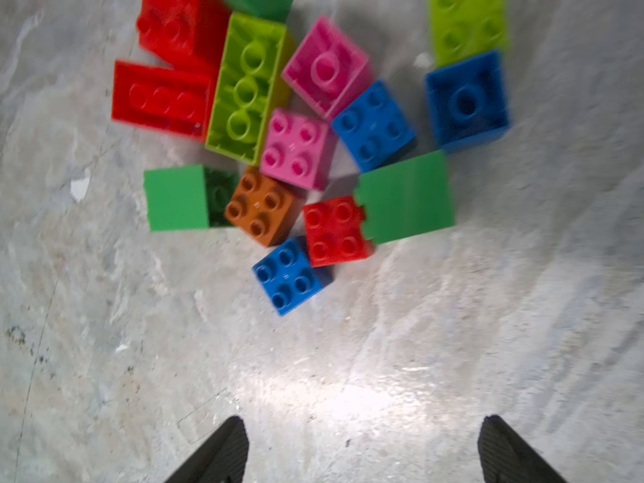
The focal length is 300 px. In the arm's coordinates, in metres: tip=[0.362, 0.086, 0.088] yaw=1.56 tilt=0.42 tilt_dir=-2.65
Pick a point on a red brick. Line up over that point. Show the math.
Red brick: pixel (337, 231)
Spot straight below the gripper: (388, 338)
Gap right in the picture ~ -0.027 m
Gap up in the picture ~ 0.060 m
Picture right, in the arm's axes = (cos(yaw), sin(yaw)) = (cos(1.56), sin(1.56)) = (0.011, 1.000)
Picture up, in the arm's axes = (-sin(yaw), cos(yaw)) = (-1.000, 0.011)
Move = gap right * picture right + gap up * picture up = -0.027 * (0.011, 1.000) + 0.060 * (-1.000, 0.011) = (-0.060, -0.026) m
Target = tip + move = (0.362, 0.086) + (-0.060, -0.026) = (0.302, 0.060) m
Distance to move = sqrt((-0.060)**2 + (-0.026)**2) = 0.065 m
Already lined up (within 0.02 m)? 0.065 >= 0.02, so no
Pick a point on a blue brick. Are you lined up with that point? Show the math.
Blue brick: pixel (289, 277)
Spot straight below the gripper: (388, 338)
Gap right in the picture ~ -0.054 m
Gap up in the picture ~ 0.035 m
Picture right, in the arm's axes = (cos(yaw), sin(yaw)) = (cos(1.56), sin(1.56)) = (0.011, 1.000)
Picture up, in the arm's axes = (-sin(yaw), cos(yaw)) = (-1.000, 0.011)
Move = gap right * picture right + gap up * picture up = -0.054 * (0.011, 1.000) + 0.035 * (-1.000, 0.011) = (-0.036, -0.054) m
Target = tip + move = (0.362, 0.086) + (-0.036, -0.054) = (0.326, 0.032) m
Distance to move = sqrt((-0.036)**2 + (-0.054)**2) = 0.065 m
Lined up (within 0.02 m)? 0.065 >= 0.02, so no
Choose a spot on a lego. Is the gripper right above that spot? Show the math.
Lego: pixel (295, 149)
Spot straight below the gripper: (388, 338)
Gap right in the picture ~ -0.050 m
Gap up in the picture ~ 0.100 m
Picture right, in the arm's axes = (cos(yaw), sin(yaw)) = (cos(1.56), sin(1.56)) = (0.011, 1.000)
Picture up, in the arm's axes = (-sin(yaw), cos(yaw)) = (-1.000, 0.011)
Move = gap right * picture right + gap up * picture up = -0.050 * (0.011, 1.000) + 0.100 * (-1.000, 0.011) = (-0.101, -0.049) m
Target = tip + move = (0.362, 0.086) + (-0.101, -0.049) = (0.261, 0.037) m
Distance to move = sqrt((-0.101)**2 + (-0.049)**2) = 0.112 m
Lined up (within 0.02 m)? 0.112 >= 0.02, so no
